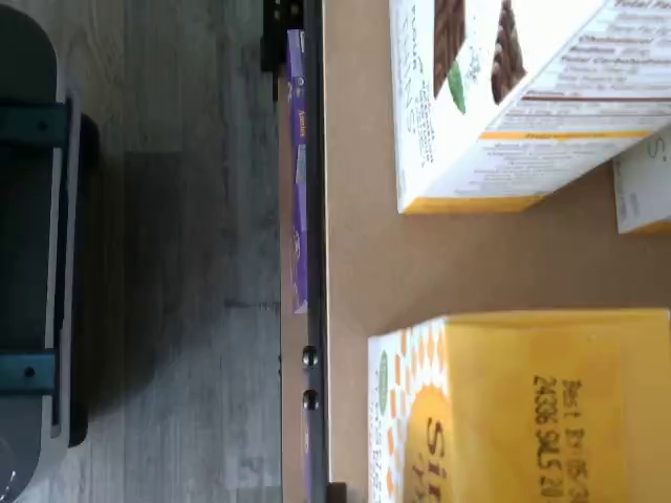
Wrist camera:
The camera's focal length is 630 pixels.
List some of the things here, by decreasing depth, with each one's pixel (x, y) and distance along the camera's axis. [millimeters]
1. purple box: [296, 50], 740 mm
2. white food box: [643, 172], 249 mm
3. white food box: [499, 105], 147 mm

